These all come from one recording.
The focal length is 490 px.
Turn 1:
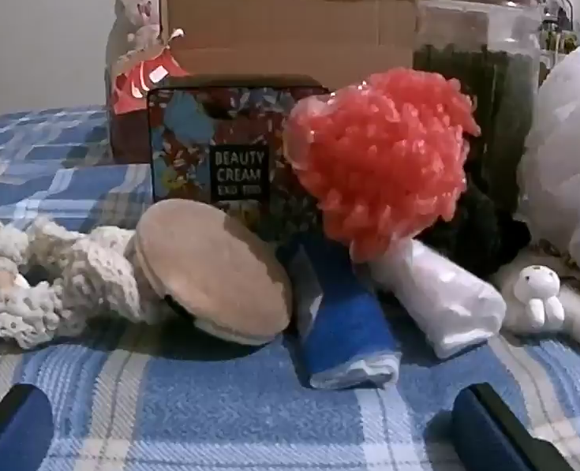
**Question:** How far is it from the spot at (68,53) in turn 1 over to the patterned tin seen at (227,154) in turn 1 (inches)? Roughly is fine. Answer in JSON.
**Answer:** {"estimate_in": 54}

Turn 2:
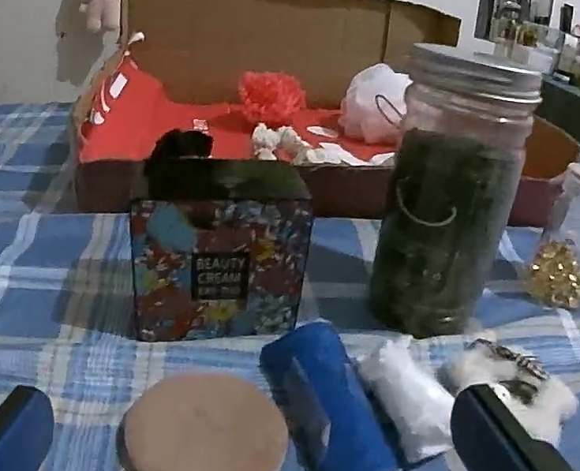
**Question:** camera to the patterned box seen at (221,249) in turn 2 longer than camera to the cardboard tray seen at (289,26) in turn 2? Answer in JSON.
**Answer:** {"estimate": false}

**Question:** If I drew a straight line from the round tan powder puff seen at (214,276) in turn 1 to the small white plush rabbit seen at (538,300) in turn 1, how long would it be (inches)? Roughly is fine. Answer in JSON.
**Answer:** {"estimate_in": 4}

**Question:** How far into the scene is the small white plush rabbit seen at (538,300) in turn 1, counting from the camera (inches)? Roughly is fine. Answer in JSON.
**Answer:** {"estimate_in": 6}

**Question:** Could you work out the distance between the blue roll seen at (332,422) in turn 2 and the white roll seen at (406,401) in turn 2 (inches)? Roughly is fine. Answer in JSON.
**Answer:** {"estimate_in": 1}

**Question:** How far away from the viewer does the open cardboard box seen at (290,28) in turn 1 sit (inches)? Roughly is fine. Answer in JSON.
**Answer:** {"estimate_in": 20}

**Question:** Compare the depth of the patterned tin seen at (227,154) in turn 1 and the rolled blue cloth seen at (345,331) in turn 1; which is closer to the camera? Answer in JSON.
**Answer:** {"estimate": "rolled blue cloth"}

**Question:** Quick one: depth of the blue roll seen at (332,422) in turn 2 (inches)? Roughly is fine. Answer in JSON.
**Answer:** {"estimate_in": 6}

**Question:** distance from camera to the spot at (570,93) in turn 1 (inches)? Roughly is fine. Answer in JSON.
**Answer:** {"estimate_in": 6}

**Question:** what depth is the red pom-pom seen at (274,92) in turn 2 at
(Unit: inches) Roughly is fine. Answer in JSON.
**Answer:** {"estimate_in": 17}

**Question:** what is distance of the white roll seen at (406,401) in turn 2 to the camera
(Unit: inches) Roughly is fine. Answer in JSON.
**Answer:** {"estimate_in": 6}

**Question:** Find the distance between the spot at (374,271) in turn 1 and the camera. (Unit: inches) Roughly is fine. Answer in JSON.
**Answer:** {"estimate_in": 6}

